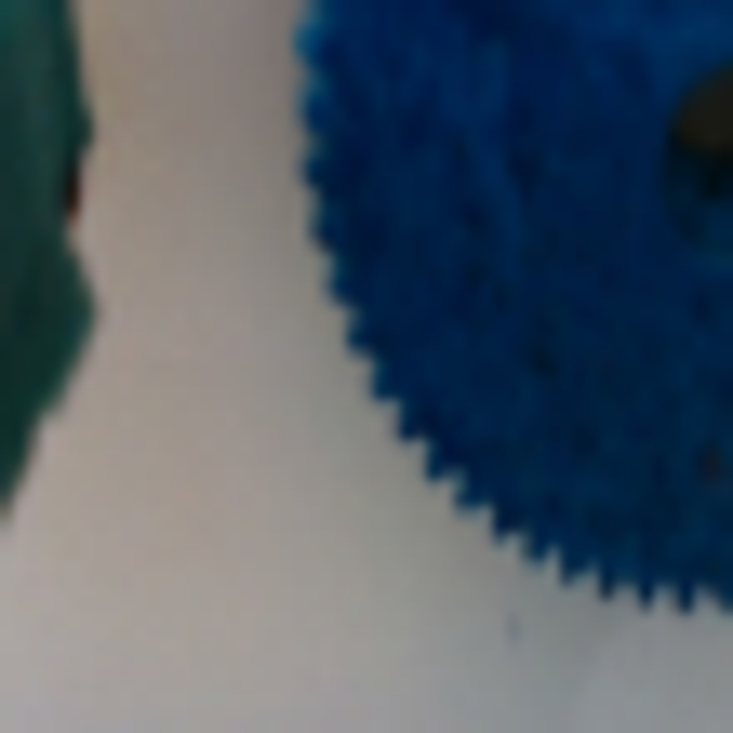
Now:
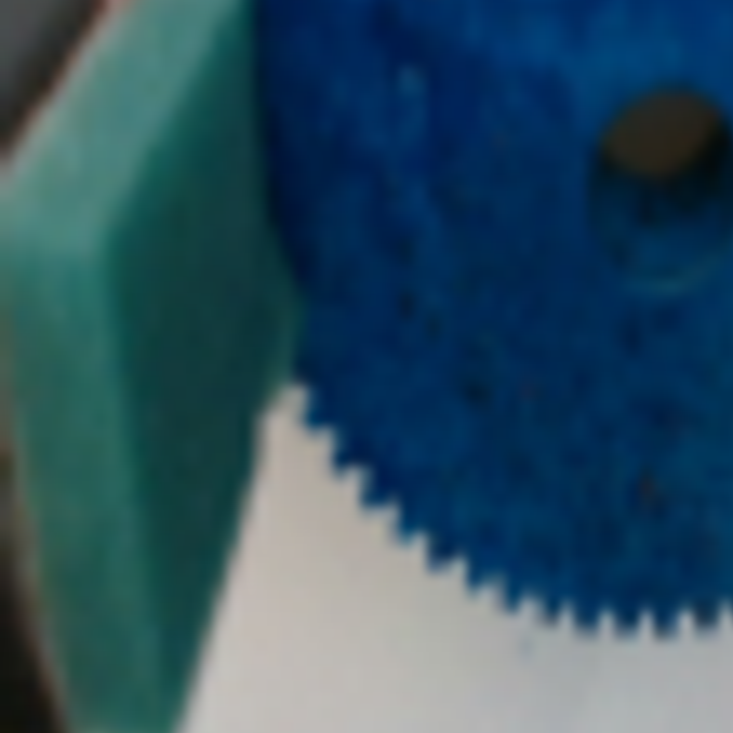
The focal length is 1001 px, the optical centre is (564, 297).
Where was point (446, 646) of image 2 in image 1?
[277, 597]
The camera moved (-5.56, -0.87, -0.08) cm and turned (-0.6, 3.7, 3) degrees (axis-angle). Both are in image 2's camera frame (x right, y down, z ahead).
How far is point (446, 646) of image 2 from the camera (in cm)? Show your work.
In image 1: (277, 597)
Lens distortion: too large to triangulate
Estimated depth ≈ 24.0 cm
